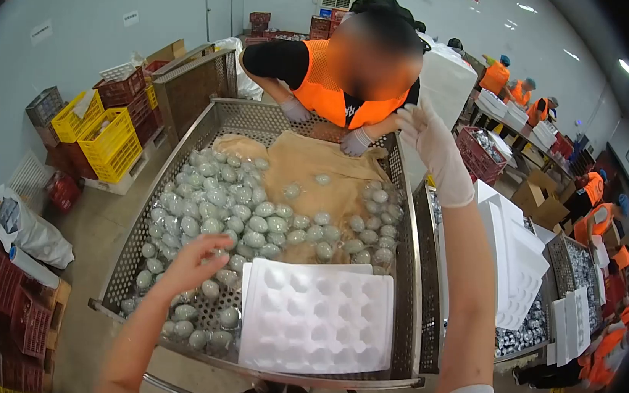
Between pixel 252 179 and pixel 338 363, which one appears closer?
pixel 338 363

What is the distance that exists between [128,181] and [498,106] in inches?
166.40

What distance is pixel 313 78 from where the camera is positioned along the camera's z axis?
0.65 meters

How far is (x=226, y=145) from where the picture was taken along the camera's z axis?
0.89m

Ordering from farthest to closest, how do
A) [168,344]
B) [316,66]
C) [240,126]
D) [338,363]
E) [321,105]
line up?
1. [240,126]
2. [321,105]
3. [316,66]
4. [338,363]
5. [168,344]

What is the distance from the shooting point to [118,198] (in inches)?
62.73

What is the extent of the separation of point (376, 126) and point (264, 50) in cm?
47.0

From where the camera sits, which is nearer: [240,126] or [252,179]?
[252,179]

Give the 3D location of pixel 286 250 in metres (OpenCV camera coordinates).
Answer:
(-0.084, 0.160, 0.685)

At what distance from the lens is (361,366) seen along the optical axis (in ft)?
1.48

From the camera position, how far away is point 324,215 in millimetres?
755

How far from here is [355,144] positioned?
0.87 metres

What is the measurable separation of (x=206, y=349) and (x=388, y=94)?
910 mm

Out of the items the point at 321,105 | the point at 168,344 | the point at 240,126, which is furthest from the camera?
the point at 240,126

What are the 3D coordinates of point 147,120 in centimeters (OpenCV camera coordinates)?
(-168.0, -80.4, 185.0)

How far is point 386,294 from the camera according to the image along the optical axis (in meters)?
0.56

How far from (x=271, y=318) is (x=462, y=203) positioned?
466mm

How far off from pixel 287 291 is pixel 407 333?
358mm

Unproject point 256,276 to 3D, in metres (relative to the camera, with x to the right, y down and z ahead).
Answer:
(-0.126, 0.177, 0.487)

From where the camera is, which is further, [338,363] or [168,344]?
[338,363]

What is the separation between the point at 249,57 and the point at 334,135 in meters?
0.48

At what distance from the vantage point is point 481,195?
915mm

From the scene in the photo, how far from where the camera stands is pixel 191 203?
598 millimetres
